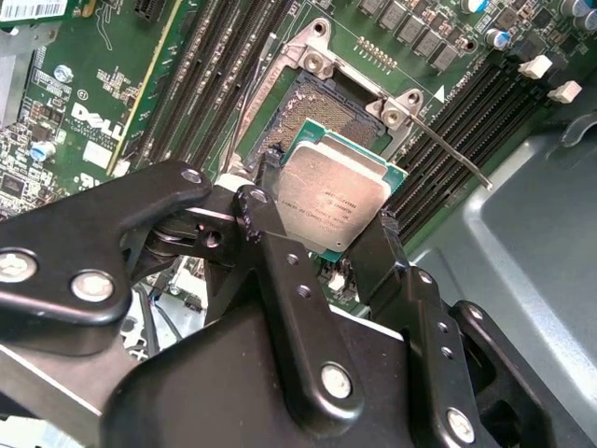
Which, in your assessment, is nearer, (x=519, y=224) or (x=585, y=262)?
(x=585, y=262)

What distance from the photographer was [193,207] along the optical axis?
0.349ft

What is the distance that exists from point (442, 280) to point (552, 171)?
0.075 meters

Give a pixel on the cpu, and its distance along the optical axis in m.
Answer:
(335, 192), 0.146 m

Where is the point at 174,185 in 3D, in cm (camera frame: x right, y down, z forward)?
(-3.4, -1.0, 10.1)

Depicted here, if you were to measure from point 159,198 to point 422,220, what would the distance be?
16.4cm

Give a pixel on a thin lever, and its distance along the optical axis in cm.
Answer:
(456, 153), 18.9 cm

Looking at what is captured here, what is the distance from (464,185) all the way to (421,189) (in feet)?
0.078

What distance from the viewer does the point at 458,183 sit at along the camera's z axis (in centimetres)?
20.4

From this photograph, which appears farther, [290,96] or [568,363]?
[290,96]

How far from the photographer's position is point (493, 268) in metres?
0.173

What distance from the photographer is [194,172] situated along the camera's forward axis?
11.2 cm

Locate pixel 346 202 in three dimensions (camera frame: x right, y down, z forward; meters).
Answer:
(0.020, -0.008, 0.149)

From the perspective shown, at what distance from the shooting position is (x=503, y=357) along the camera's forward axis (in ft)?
0.328

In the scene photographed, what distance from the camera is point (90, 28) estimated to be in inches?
6.53

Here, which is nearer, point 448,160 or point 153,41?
point 153,41

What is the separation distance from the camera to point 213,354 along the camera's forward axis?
6.5 cm

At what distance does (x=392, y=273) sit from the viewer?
0.125 meters

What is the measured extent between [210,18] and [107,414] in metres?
0.161
